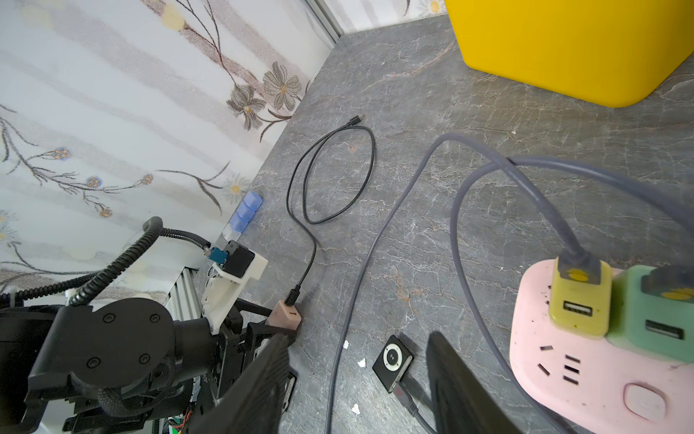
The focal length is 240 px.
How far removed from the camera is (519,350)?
0.180 m

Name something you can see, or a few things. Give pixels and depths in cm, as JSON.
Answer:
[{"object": "pink power strip", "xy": [564, 375], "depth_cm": 16.2}]

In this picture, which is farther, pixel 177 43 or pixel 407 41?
pixel 177 43

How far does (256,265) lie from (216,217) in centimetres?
45.1

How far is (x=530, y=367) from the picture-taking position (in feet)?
0.568

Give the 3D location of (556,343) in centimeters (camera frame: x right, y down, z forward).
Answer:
(14.2, 8.6, 16.9)

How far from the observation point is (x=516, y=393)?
7.62 inches

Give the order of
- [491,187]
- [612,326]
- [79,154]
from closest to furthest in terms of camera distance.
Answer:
[612,326], [491,187], [79,154]

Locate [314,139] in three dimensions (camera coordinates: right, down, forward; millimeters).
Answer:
(-81, -145, 530)

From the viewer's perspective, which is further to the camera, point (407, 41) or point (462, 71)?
point (407, 41)

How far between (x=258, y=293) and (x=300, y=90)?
1.734 feet

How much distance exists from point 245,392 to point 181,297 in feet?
2.276

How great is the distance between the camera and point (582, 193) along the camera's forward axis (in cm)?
21.7

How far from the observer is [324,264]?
1.217 ft

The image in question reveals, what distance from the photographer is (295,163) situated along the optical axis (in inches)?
21.34

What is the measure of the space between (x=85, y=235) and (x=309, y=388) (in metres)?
0.579

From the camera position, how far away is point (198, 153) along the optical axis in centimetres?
59.6

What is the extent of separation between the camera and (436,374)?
83mm
